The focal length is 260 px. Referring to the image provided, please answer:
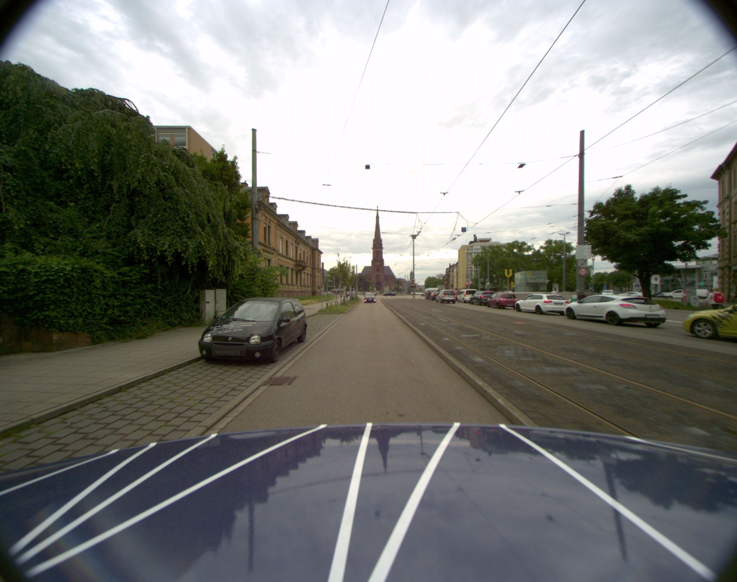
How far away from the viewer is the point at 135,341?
24.1 feet

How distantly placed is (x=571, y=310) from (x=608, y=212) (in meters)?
19.8

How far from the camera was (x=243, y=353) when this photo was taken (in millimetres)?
5182

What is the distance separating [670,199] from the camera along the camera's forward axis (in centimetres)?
2319

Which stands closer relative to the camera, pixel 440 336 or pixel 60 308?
pixel 60 308

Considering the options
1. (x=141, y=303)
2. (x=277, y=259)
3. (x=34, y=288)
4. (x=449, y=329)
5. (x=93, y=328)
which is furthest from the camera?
(x=277, y=259)

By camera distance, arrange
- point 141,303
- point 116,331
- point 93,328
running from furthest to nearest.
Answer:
point 141,303 → point 116,331 → point 93,328

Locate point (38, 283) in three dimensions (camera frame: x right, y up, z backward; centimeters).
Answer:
(-688, 21, -538)

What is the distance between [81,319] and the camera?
6090mm

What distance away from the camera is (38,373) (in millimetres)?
4739

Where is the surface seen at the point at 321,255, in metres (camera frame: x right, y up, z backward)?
(-11.73, 9.16, -62.41)

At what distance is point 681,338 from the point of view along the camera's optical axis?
29.4 ft

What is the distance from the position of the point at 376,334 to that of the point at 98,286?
26.5ft

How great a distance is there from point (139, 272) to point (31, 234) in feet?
7.39

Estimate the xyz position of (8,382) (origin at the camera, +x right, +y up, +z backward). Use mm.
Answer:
(-6015, -1479, -4304)

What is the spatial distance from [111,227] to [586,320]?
825 inches

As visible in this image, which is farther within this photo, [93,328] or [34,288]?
[93,328]

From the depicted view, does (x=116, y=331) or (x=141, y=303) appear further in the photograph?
(x=141, y=303)

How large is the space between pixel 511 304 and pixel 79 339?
25.0 metres

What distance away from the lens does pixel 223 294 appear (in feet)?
37.9

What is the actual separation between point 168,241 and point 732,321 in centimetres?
1678

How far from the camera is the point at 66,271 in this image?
5.75 m

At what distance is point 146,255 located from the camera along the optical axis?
7.52 meters
